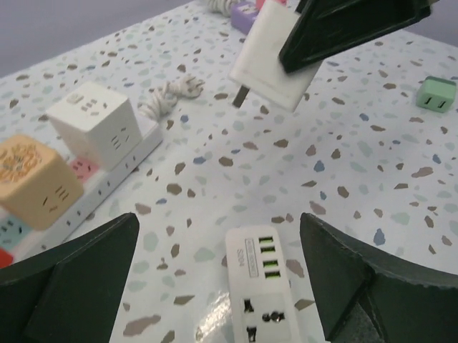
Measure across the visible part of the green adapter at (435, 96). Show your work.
Real size ≈ 4.9 cm
Edge pixels: (432, 110), (440, 78)
Apparent size = sqrt((440 - 432)^2 + (110 - 78)^2) = 33 px
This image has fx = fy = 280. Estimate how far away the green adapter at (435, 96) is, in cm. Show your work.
Distance = focal length * real size / apparent size = 280 * 4.9 / 33 = 41.6 cm
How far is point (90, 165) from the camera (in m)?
0.301
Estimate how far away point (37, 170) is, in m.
0.222
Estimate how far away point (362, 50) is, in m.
0.505
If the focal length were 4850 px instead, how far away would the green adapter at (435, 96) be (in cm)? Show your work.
Distance = focal length * real size / apparent size = 4850 * 4.9 / 33 = 720.2 cm
